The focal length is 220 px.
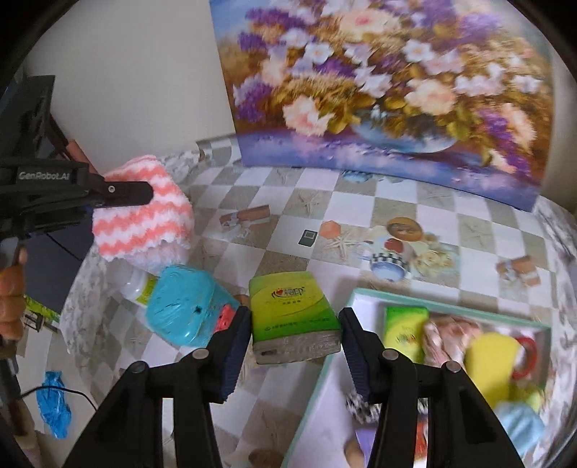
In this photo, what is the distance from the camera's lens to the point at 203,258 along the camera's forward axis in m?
0.335

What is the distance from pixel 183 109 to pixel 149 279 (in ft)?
1.565

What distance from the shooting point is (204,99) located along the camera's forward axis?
414mm

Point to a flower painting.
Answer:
(381, 82)

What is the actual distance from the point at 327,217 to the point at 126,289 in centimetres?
30.8

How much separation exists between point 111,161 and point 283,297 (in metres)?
1.288

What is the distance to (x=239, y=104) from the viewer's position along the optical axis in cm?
33.7

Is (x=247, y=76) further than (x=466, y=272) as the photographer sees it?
Yes

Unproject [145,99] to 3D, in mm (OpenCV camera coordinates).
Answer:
(-450, -473, 440)

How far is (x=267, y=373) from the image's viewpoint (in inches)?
8.84

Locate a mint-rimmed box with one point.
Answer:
(450, 307)

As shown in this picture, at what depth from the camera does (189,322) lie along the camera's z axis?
0.185 meters

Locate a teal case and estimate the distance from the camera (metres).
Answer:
(180, 305), 0.193 metres

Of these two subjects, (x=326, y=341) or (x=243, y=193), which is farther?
(x=243, y=193)

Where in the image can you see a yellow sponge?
(492, 364)

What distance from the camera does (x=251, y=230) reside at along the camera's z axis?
1.110 feet

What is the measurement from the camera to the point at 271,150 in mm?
386

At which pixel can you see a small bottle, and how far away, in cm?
(134, 287), 25.1 cm

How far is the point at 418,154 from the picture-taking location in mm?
279

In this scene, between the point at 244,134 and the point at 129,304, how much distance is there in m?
0.396

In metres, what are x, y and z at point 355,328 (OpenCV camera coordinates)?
(0.031, 0.036, 0.101)

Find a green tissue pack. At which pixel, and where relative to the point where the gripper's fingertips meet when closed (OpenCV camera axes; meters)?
[293, 317], offset (-0.001, -0.003, -0.017)

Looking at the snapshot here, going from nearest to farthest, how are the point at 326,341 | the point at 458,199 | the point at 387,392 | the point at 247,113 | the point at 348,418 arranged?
the point at 387,392 < the point at 326,341 < the point at 348,418 < the point at 458,199 < the point at 247,113
